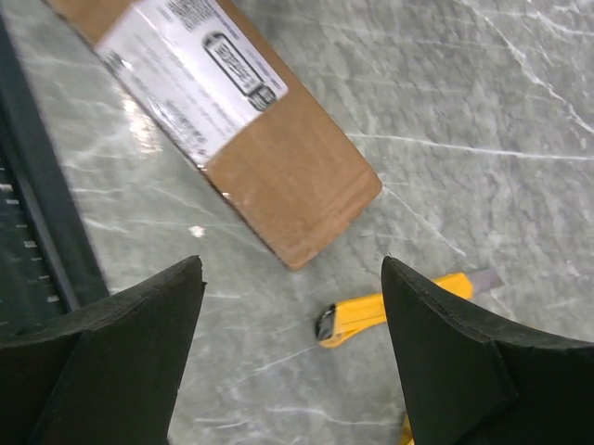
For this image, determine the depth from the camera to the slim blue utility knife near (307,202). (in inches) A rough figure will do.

no slim blue utility knife visible

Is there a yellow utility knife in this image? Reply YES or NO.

YES

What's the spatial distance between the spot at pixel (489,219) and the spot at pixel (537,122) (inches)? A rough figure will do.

about 3 inches

